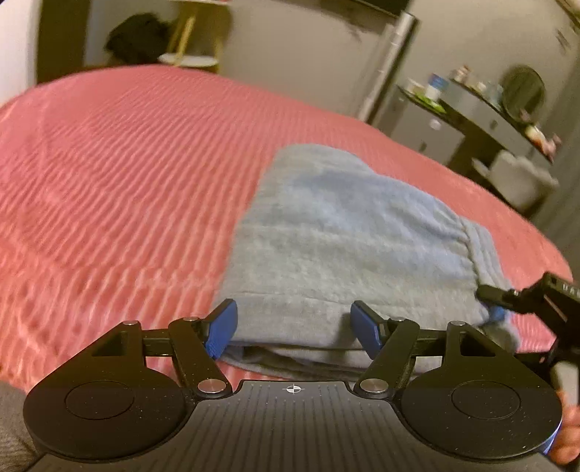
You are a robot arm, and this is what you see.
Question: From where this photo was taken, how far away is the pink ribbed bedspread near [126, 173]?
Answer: Depth: 25.7 cm.

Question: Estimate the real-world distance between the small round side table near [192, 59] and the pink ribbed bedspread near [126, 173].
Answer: Roughly 175.0 cm.

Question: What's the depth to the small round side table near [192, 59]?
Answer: The camera is 150.3 cm from the small round side table near [192, 59].

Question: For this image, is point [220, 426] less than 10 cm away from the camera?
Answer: yes

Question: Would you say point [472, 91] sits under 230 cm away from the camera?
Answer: yes

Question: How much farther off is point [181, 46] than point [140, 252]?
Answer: Close to 103.9 cm.

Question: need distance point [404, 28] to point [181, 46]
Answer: Estimated: 129.1 cm.

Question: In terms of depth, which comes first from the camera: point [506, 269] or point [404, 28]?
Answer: Point [506, 269], it seems.

